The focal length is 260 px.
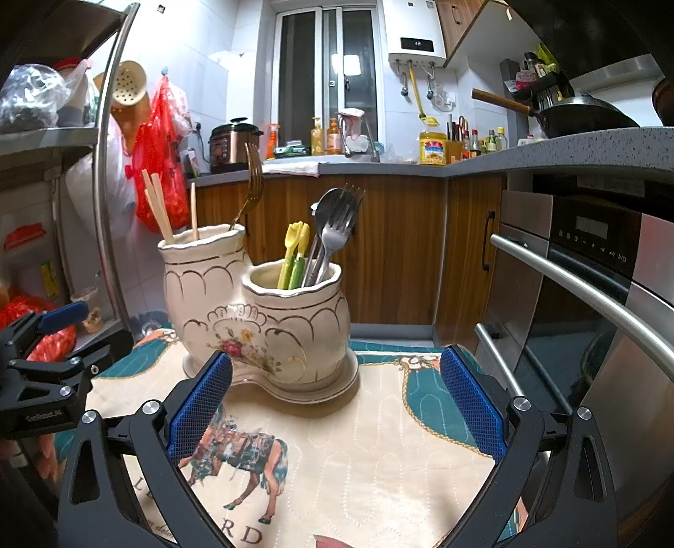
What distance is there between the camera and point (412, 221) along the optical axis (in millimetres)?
999

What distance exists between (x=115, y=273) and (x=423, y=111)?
1.665 m

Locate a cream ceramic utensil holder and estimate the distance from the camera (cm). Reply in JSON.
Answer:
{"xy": [257, 312], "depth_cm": 18.6}

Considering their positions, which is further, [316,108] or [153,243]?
[316,108]

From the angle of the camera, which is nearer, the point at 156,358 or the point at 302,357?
the point at 302,357

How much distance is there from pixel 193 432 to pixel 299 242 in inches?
7.26

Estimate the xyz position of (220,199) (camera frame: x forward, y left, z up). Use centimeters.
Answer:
(105.9, 53.2, 36.2)

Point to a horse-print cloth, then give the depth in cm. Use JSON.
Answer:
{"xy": [358, 443], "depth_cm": 17.6}

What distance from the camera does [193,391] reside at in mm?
72

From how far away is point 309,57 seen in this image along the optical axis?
4.429ft

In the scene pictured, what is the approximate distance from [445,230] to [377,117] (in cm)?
103.1

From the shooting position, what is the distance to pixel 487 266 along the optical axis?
0.574 m

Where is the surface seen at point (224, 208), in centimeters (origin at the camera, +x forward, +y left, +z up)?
(107.4, 51.5, 31.9)

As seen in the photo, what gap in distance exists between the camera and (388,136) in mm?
1377

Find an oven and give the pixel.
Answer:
(590, 274)

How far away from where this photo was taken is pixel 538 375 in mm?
342

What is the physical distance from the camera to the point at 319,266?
22.7 cm

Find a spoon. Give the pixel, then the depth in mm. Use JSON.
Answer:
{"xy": [325, 209], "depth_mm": 227}

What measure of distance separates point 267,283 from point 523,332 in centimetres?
45.8

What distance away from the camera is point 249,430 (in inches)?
7.34

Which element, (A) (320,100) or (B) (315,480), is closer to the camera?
(B) (315,480)

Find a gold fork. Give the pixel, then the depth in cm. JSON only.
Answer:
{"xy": [253, 181], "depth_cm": 18.3}
